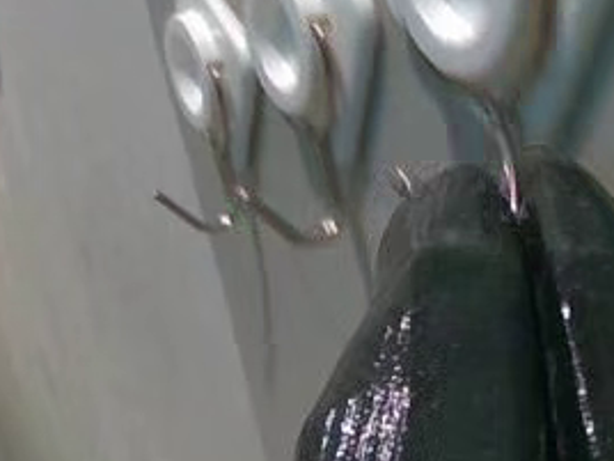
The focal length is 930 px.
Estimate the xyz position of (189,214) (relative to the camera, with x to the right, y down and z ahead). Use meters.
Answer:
(-0.035, -0.005, 0.292)

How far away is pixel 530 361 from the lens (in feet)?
0.220

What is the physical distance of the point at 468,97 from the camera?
5.01 inches

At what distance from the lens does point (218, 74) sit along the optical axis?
216mm

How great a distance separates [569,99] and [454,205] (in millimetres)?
33

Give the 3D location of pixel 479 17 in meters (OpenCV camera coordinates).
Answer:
(0.022, -0.027, 0.117)

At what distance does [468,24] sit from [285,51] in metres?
0.064

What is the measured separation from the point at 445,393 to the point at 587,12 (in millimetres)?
59

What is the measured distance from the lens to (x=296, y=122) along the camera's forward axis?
0.180m

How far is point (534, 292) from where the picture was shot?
75 millimetres

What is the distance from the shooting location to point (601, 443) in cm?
6.0

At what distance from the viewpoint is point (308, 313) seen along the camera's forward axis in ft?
0.699

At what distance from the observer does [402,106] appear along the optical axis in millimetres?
152

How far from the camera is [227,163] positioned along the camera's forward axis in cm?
23.6

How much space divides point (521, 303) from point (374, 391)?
0.014 metres

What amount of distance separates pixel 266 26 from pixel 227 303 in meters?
0.117

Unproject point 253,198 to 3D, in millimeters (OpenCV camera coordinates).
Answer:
(-13, -8, 230)
